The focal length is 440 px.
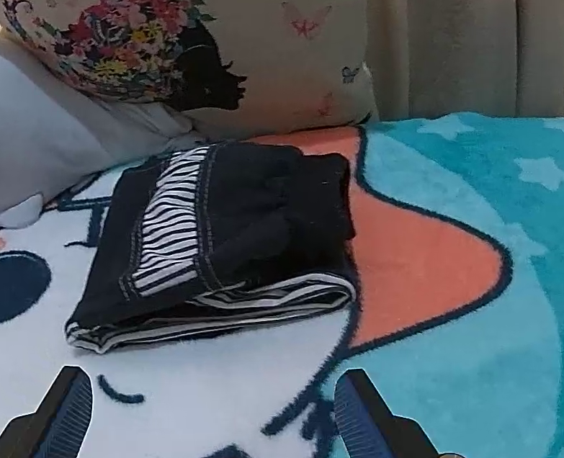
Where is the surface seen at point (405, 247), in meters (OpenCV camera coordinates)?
(0.081, 0.011, 0.283)

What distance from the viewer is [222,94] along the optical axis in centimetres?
37.0

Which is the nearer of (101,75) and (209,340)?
(209,340)

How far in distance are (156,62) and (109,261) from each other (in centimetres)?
17.5

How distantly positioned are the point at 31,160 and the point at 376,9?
347 millimetres

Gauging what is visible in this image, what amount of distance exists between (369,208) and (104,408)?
221mm

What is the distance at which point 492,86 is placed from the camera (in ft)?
1.41

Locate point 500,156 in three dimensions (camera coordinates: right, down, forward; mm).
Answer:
(196, -66, 358)

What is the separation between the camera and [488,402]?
18.5 cm

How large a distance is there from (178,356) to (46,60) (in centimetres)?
30.6

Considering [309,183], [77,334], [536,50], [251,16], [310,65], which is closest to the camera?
[77,334]

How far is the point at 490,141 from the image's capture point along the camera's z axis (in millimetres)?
377

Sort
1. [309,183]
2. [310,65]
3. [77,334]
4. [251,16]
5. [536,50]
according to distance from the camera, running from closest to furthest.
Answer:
[77,334] → [309,183] → [251,16] → [310,65] → [536,50]

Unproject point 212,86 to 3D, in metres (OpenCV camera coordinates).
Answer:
(-0.057, -0.122, 0.360)

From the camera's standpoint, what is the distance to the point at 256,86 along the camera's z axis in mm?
365

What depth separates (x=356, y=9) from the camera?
33.3 centimetres

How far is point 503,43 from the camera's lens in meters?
0.40

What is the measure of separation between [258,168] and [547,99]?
1.253 feet

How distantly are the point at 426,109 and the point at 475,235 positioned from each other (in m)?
0.20

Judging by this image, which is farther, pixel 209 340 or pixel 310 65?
pixel 310 65

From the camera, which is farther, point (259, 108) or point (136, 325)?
point (259, 108)

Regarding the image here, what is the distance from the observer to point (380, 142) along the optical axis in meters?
0.39

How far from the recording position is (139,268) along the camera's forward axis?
23.0cm
